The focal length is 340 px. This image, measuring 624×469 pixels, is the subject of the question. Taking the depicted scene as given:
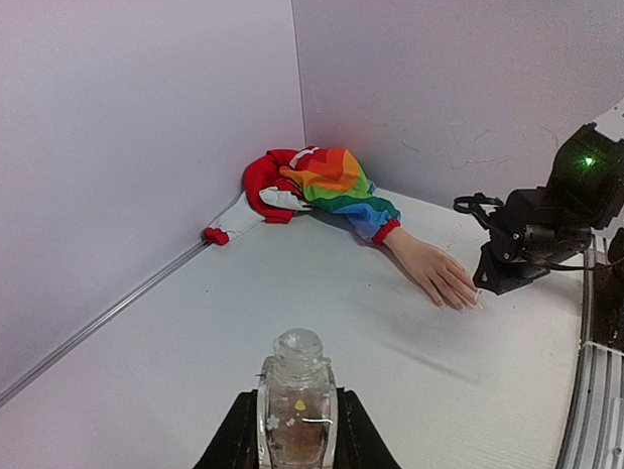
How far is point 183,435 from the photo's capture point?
1.206 ft

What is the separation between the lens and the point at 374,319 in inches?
20.04

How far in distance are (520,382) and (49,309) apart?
2.448ft

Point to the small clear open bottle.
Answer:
(298,396)

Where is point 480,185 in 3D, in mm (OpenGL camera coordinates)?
(371, 107, -690)

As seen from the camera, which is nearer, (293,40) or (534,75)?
(534,75)

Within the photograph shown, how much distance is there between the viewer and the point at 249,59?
67.3 cm

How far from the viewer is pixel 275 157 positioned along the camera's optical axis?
31.45 inches

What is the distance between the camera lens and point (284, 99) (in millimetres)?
809

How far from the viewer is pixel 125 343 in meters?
0.490

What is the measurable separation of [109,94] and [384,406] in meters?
0.613

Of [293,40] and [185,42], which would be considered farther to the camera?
[293,40]

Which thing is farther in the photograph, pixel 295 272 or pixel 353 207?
pixel 353 207

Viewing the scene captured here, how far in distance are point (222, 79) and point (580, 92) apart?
70.7 cm

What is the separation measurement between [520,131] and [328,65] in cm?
46.5

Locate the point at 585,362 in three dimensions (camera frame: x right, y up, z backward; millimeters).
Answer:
(406, -190, -373)

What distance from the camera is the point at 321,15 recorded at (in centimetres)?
69.4

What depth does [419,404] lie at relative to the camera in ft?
1.267
